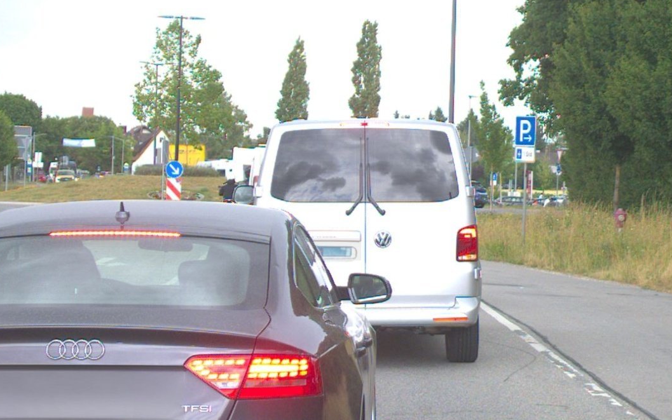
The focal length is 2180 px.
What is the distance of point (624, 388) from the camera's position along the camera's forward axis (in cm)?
1566

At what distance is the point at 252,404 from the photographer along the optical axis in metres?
7.07

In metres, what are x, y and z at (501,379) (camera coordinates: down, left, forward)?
(1.25, -1.24, 16.24)

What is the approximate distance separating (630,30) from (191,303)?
167 ft

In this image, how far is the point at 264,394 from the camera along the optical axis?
7.07 m

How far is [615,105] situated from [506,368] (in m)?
39.8

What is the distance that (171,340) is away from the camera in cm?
700

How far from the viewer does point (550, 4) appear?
7273 centimetres

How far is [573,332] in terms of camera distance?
2130 centimetres

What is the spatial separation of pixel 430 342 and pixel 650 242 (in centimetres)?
2350

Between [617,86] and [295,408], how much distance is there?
49945 millimetres

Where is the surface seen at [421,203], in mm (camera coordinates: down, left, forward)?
(-51, -659, 16776)

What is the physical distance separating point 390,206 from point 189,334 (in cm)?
975

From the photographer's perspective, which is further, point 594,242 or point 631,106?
point 631,106

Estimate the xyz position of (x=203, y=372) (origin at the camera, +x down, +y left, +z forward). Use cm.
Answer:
(51, 42, 697)

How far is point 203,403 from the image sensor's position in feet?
23.0

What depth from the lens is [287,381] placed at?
7148mm

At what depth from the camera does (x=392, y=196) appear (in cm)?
1680

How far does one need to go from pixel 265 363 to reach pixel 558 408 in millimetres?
7418
